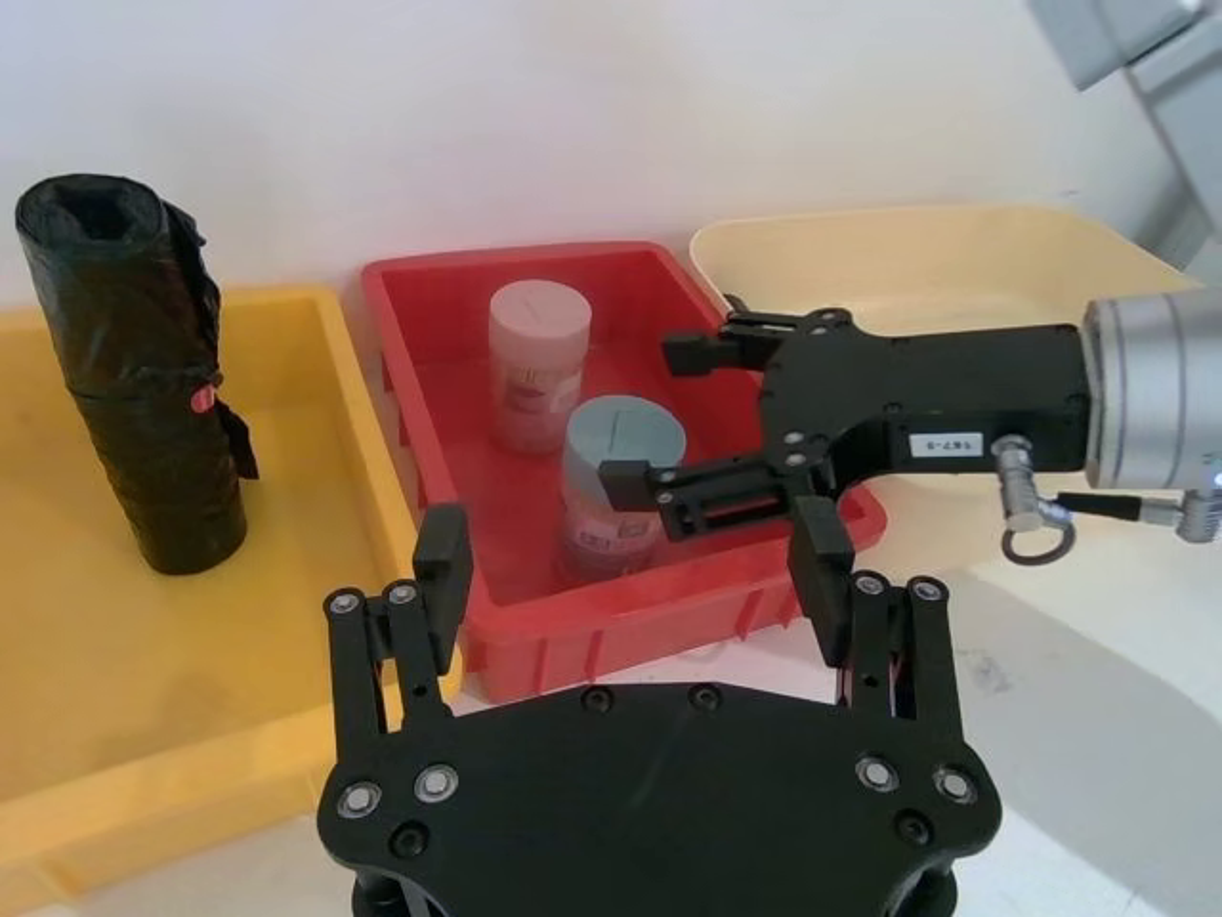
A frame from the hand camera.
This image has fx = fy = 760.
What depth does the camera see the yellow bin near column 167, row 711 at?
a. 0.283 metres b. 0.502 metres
a
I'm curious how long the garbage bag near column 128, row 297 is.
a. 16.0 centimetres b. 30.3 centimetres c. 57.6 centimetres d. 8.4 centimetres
a
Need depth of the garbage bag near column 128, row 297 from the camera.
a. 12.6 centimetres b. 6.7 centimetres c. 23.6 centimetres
c
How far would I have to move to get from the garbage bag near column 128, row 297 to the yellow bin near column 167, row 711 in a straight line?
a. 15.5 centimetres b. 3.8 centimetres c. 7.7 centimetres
a
